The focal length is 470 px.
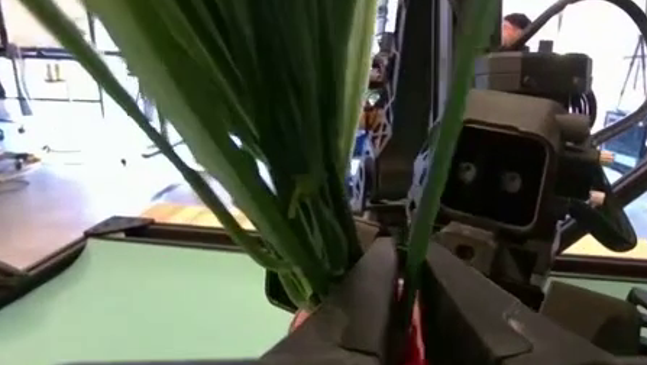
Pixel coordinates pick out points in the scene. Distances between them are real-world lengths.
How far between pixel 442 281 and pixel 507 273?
105 mm

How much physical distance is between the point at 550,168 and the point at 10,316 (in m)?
0.439

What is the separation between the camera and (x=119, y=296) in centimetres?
43.9

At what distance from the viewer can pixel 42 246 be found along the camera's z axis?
225.9 centimetres

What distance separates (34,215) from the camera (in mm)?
2588

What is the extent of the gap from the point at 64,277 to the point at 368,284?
471mm

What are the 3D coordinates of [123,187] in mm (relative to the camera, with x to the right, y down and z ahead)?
(-1203, 31, 2946)

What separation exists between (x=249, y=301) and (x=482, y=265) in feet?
0.950

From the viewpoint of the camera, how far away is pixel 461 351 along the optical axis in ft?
0.228

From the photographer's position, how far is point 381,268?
0.290 ft

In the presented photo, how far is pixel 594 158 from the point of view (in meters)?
0.173

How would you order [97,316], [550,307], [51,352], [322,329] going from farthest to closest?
[97,316], [51,352], [550,307], [322,329]

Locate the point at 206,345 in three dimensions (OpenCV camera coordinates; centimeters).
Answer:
(-9.0, 12.7, 37.2)

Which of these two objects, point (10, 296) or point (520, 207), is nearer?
point (520, 207)

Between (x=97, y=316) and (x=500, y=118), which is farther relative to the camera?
(x=97, y=316)

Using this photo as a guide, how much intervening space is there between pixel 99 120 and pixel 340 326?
4590 mm

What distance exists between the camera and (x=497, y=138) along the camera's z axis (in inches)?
6.96

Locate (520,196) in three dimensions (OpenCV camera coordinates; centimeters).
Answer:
(7.6, 0.5, 17.6)

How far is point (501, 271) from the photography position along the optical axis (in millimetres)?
174

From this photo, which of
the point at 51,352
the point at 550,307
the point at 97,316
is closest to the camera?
the point at 550,307

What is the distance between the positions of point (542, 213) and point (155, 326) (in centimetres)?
33.1

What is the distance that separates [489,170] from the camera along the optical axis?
7.09 inches

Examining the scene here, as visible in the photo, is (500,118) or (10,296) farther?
(10,296)
